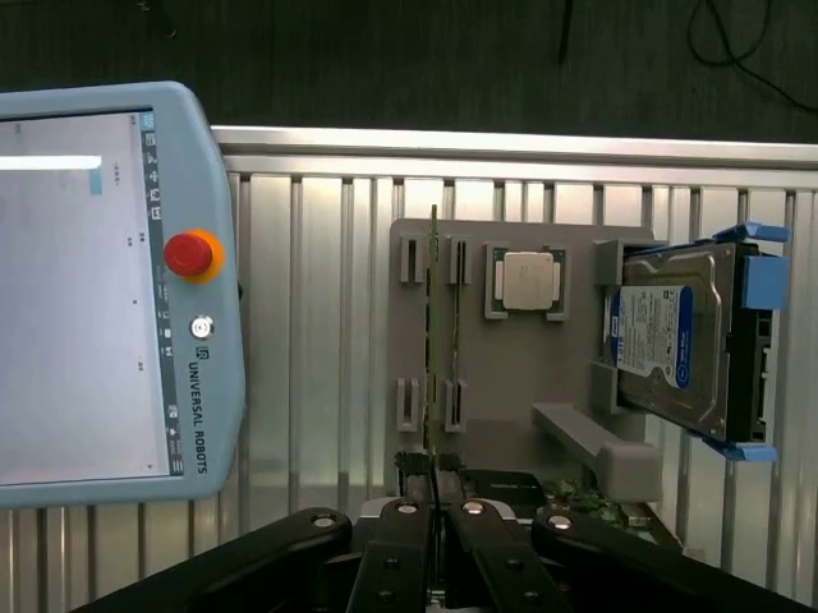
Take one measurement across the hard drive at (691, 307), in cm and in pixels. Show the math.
Physical size ≈ 10.3 cm
Edges: (680, 424), (697, 245)
Size in the image = √((697 − 680)² + (424 − 245)²) = 180 px
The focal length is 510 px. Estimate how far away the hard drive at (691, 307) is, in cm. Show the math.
Distance from the camera = focal length × physical size ÷ size in the image = 510 × 10.3 ÷ 180 = 29.2 cm
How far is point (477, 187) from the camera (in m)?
0.397
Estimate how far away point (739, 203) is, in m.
0.410
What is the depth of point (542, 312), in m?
0.393
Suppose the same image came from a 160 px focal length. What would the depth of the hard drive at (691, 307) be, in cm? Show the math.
Distance from the camera = focal length × physical size ÷ size in the image = 160 × 10.3 ÷ 180 = 9.2 cm
